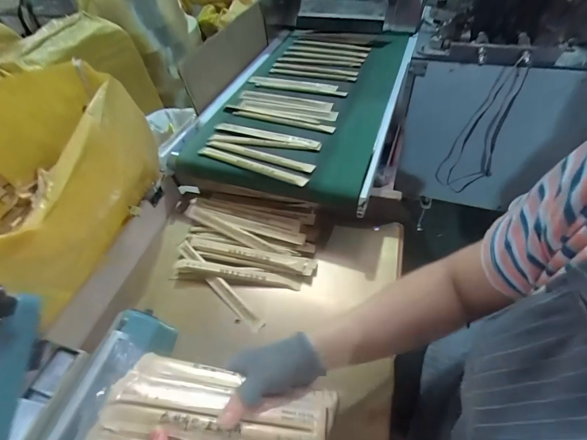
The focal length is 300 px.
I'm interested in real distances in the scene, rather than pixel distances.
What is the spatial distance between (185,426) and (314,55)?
0.85 m

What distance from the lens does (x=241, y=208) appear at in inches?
24.58

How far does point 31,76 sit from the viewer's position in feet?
2.05

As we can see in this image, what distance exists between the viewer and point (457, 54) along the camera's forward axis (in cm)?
75.7

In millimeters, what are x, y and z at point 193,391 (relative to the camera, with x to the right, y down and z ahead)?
(-109, 188, 332)

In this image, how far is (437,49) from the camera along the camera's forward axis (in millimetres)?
780

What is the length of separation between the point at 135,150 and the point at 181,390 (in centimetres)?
41.6

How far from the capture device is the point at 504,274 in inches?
10.71

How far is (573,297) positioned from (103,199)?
0.57m

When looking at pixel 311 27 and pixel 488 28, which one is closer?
pixel 488 28

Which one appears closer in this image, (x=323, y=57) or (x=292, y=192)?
(x=292, y=192)

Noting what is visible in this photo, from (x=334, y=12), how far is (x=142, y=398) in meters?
0.97

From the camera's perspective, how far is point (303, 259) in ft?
1.84

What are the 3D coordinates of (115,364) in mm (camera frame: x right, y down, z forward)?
(-217, 176, 370)

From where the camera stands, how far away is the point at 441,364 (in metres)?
0.46

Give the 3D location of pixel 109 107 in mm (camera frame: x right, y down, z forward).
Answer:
(-299, -183, 493)

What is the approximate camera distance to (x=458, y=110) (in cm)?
86.2

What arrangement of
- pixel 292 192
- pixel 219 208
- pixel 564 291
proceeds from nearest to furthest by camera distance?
pixel 564 291 < pixel 292 192 < pixel 219 208

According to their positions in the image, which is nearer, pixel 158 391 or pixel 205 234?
pixel 158 391

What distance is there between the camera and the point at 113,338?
41.8 centimetres

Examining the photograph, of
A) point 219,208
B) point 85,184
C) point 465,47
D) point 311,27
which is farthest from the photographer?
point 311,27

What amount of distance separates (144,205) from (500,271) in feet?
1.96

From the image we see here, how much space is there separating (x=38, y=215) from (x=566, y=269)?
0.56 metres
